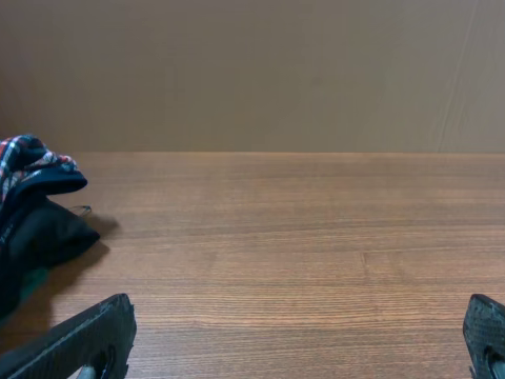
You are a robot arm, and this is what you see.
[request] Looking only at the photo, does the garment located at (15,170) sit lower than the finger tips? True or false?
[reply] false
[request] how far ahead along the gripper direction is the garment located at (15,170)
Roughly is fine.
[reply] 0.23m
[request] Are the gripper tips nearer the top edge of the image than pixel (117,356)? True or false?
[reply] true
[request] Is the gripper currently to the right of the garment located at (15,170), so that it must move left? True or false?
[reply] true
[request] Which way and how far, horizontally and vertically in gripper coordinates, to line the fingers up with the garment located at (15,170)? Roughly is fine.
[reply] 0.28m left, 0.05m down
